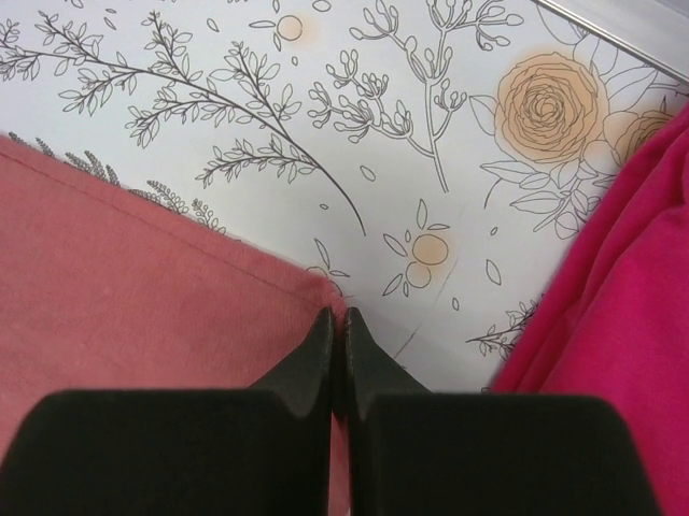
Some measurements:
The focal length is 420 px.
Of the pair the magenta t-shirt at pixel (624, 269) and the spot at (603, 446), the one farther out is the magenta t-shirt at pixel (624, 269).
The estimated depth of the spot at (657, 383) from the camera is 5 inches.
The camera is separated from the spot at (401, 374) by 3 inches.
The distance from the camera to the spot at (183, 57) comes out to 6 inches.
